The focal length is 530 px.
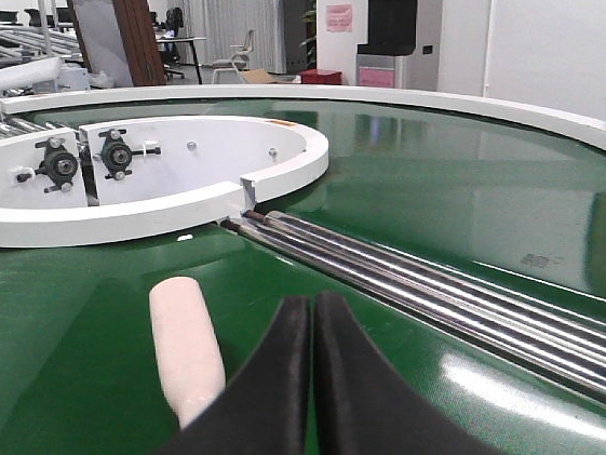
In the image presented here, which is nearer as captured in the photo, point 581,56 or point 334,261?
point 334,261

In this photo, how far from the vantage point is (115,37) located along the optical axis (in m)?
2.034

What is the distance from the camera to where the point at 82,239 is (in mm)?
616

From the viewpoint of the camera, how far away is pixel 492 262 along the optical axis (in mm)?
575

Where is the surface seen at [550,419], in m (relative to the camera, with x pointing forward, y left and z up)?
(0.359, -0.162, -0.126)

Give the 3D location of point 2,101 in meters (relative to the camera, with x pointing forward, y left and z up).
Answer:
(1.451, 0.813, 0.344)

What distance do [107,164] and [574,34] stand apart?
9.750 feet

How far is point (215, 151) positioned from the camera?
1151mm

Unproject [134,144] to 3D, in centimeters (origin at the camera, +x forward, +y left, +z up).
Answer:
(112.8, 35.6, 17.6)

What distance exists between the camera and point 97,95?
5.265 feet

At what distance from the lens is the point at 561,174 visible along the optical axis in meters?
0.849

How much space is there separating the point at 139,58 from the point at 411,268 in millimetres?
1758

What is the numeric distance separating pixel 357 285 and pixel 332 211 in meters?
0.219

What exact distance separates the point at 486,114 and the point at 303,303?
1276 millimetres

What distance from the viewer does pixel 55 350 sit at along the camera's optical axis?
0.442 metres

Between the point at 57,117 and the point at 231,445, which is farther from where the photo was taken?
the point at 57,117

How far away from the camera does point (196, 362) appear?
325 mm

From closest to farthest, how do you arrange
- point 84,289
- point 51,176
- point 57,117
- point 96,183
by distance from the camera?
point 84,289
point 51,176
point 96,183
point 57,117

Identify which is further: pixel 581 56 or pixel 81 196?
pixel 581 56

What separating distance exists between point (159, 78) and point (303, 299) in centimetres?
211.5

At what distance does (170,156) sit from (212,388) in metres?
0.919

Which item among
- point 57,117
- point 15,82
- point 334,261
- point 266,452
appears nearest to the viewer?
point 266,452

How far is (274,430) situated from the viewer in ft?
0.239
